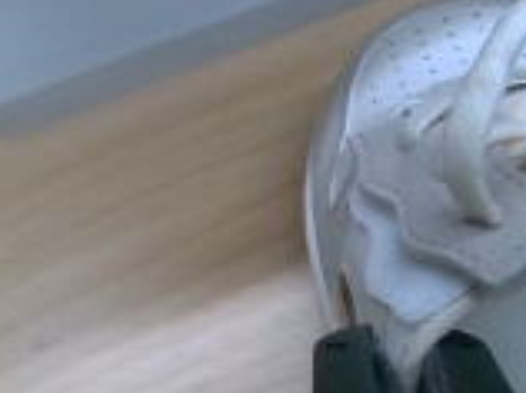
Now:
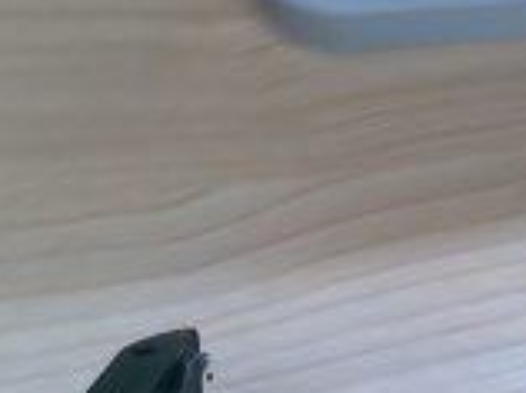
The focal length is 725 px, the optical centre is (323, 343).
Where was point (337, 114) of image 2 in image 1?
[9, 211]
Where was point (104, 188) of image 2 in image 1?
out of view
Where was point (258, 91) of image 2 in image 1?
out of view
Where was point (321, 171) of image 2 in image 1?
out of view
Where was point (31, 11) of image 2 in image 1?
out of view
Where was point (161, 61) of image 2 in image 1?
out of view
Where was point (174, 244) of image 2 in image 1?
out of view
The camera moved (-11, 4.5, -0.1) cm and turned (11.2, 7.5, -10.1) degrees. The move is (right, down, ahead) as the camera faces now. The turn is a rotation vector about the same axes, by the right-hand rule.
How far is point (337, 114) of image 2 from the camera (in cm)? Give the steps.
In image 1: (9, 211)
Lens distortion: small
Corrected for the turn = (9, 211) rotated by (-11.2, -7.5, 10.1) degrees = (-84, 286)
Disparity in x = -84 - 337 = -421 px
Pixels from centre = -84 - 323 = -407 px
Depth = (focal length * move right - pixels from centre * move ahead) / disparity = (725 * (-11) - (-407) * (-0.1)) / (-421) = (-7975 - 40.7) / (-421) = -8015.7 / (-421) = 19.0 cm
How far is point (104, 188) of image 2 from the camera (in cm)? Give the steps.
In image 1: out of view, so can't triangulate
Depth by eye ≈ 16.7 cm
